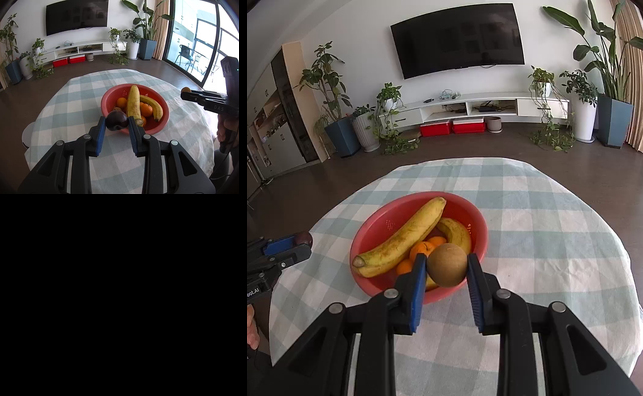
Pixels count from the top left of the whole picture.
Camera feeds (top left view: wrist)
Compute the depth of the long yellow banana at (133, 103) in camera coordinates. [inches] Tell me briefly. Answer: About 9.6 inches.
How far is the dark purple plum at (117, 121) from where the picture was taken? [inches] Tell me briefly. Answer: 4.2 inches or so.
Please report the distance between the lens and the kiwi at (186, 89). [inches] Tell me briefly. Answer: Estimated at 6.5 inches.
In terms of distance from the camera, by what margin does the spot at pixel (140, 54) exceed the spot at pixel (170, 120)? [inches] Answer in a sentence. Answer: It's 74.9 inches farther away.
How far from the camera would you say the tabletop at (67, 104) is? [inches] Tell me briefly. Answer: Maybe 11.7 inches.
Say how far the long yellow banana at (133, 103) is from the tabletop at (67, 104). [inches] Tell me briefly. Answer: Straight line: 9.0 inches.
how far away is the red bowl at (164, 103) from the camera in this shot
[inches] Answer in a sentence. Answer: I'd say 10.2 inches.
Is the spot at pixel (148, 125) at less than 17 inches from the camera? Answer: yes
